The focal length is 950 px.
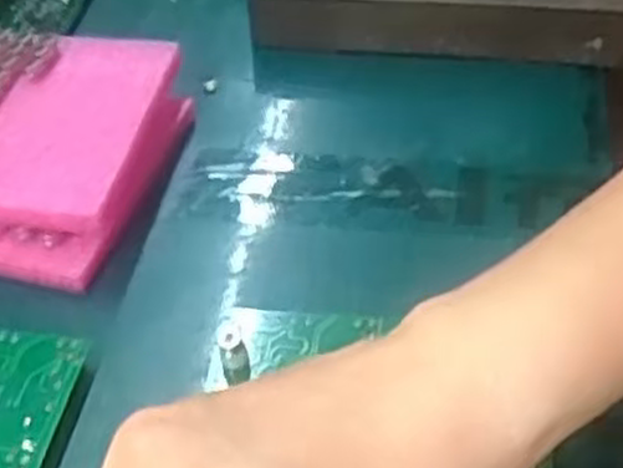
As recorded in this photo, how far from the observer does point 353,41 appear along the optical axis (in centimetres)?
45.5

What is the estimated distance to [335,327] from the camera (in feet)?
1.078

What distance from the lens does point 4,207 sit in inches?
13.65

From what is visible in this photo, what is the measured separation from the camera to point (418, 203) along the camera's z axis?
38.4cm

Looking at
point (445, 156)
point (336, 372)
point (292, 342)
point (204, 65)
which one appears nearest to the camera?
point (336, 372)

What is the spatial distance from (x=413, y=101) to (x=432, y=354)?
222 mm

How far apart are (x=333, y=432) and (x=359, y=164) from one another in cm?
21.1

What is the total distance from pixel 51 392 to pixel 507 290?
15.6 cm

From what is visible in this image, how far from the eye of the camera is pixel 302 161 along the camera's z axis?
15.96 inches

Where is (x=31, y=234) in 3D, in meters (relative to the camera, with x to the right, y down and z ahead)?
(-0.107, 0.000, 0.356)

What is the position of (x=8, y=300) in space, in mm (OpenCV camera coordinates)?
(-116, 26, 356)

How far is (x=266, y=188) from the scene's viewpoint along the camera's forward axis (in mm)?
395

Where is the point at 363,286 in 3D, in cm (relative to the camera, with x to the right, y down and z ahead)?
(1.9, 1.9, 34.7)

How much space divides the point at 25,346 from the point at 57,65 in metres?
0.139

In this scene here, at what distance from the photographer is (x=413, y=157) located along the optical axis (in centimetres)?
40.2

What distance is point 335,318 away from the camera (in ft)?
1.084

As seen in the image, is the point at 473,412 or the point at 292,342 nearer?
the point at 473,412

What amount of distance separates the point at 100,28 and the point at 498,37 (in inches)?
7.84

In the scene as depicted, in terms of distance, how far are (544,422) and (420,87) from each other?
0.806 feet

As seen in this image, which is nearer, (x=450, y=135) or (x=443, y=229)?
(x=443, y=229)

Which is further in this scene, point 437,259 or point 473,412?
point 437,259

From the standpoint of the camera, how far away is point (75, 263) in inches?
13.73

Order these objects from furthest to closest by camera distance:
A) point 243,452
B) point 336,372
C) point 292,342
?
point 292,342, point 336,372, point 243,452
